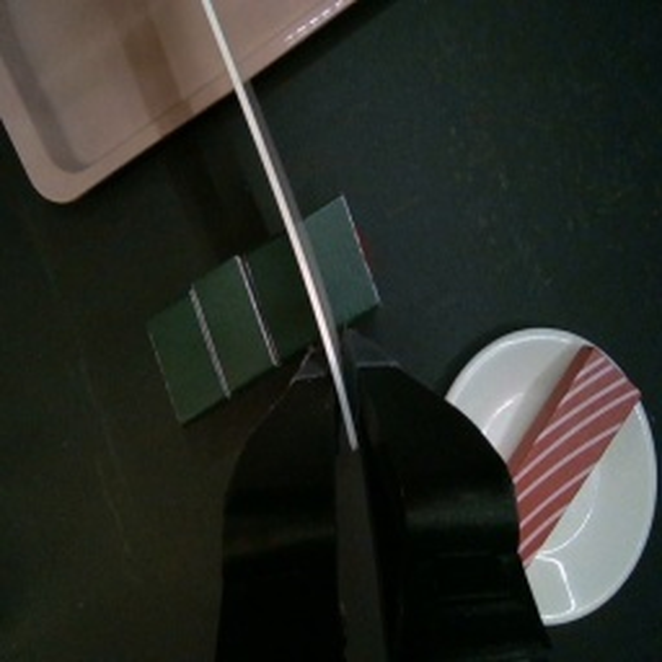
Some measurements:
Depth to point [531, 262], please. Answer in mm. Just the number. 211
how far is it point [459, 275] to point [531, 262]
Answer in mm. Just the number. 38
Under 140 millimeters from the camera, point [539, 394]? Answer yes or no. No.
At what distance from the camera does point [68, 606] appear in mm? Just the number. 219
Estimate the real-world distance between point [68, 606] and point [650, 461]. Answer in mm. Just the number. 307
